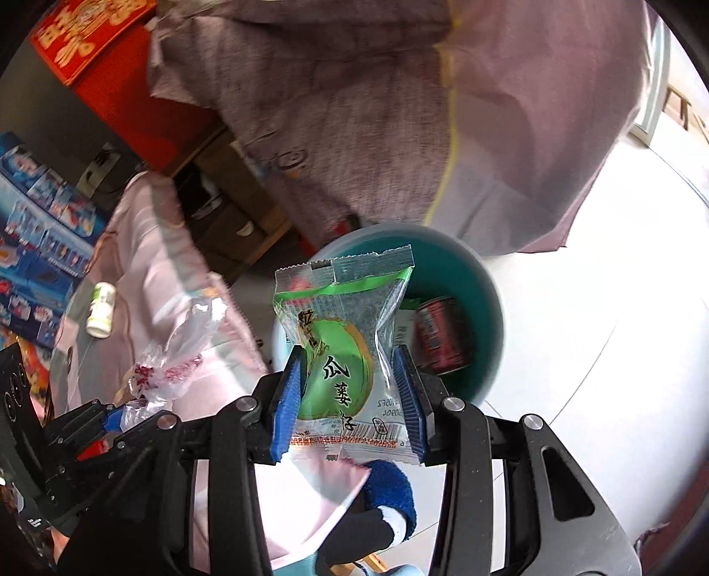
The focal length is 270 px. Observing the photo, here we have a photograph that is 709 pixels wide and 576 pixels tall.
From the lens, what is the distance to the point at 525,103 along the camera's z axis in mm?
274

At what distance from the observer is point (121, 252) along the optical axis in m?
0.40

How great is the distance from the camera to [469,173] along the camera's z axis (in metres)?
0.30

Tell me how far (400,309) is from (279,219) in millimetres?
487

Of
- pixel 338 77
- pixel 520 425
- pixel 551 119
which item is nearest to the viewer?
pixel 520 425

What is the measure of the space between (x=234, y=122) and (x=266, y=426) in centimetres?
48.6

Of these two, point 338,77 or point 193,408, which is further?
point 338,77

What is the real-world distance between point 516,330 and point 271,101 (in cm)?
72.1

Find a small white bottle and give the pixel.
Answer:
[101,310]

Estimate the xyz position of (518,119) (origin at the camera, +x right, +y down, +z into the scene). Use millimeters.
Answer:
(244, -242, 286)

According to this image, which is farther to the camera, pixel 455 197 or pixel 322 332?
pixel 455 197

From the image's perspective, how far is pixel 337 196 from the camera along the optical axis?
0.29m

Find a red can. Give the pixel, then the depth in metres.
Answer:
[439,335], 0.321 metres

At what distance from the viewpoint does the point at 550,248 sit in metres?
0.47

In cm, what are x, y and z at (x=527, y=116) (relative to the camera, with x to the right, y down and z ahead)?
(26.7, -25.5, 28.6)

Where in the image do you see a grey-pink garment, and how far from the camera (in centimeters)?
(377, 111), 29.6 centimeters

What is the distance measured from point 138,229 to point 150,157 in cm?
25.7

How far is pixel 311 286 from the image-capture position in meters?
0.12

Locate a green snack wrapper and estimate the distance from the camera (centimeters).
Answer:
(344,350), 10.2 centimeters

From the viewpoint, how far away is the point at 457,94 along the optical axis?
0.28 meters

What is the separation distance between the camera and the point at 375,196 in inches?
11.31
